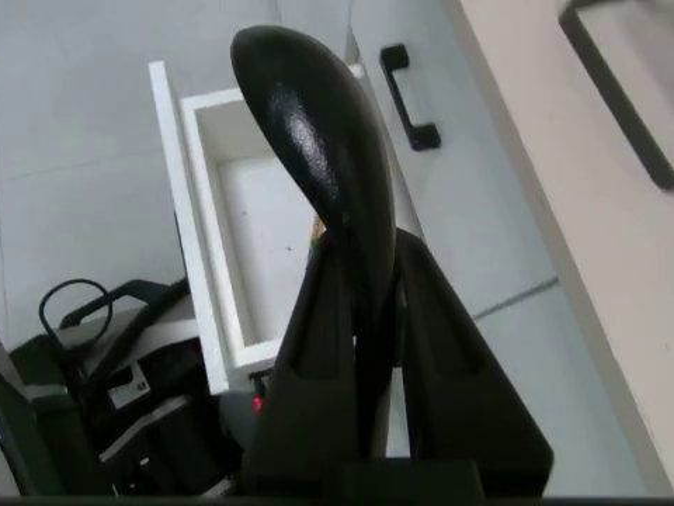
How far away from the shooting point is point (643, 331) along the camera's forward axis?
206 mm

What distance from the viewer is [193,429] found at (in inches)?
28.74

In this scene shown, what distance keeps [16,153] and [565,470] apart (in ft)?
4.250

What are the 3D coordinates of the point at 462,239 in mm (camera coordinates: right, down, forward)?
(109, -11, 390)

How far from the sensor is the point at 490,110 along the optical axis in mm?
258

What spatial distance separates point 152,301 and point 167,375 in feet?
0.417

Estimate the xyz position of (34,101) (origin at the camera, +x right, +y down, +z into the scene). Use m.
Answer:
(-0.765, -0.382, 1.132)

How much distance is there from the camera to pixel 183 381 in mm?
743

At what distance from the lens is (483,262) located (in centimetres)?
36.0

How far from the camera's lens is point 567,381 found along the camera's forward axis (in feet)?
0.905

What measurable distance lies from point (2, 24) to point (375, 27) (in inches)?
48.47

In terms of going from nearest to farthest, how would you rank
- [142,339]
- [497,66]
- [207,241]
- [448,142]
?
[497,66] < [448,142] < [207,241] < [142,339]

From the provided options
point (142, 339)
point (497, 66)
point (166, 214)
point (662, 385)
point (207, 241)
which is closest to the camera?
point (662, 385)

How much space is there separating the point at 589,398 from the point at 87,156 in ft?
3.802

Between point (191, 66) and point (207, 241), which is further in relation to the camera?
point (191, 66)

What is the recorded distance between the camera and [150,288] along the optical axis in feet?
2.697

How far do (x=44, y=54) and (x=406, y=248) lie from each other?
1406 mm

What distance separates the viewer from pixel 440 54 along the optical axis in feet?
1.133

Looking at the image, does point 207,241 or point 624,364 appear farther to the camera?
point 207,241

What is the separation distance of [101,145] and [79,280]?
0.334 m

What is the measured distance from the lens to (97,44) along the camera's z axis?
115.6 cm

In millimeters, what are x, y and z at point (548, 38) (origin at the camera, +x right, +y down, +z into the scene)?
(119, -120, 250)

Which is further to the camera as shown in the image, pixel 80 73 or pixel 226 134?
pixel 80 73
